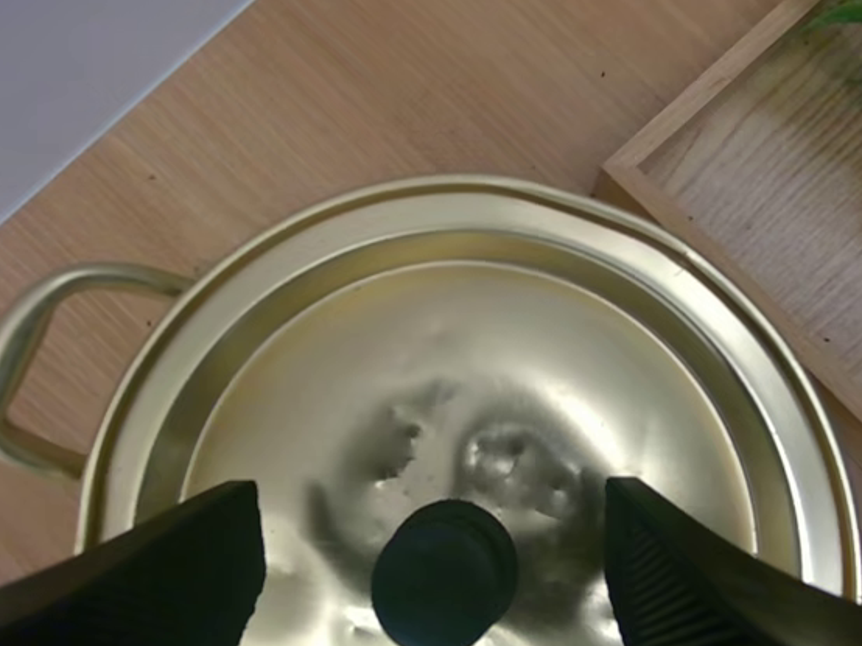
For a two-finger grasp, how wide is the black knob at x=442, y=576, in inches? 1.2 in
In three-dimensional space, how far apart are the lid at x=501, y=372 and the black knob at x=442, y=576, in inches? 1.9 in
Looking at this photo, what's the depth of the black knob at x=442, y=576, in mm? 106 mm
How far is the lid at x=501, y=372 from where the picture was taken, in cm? 13.8 cm
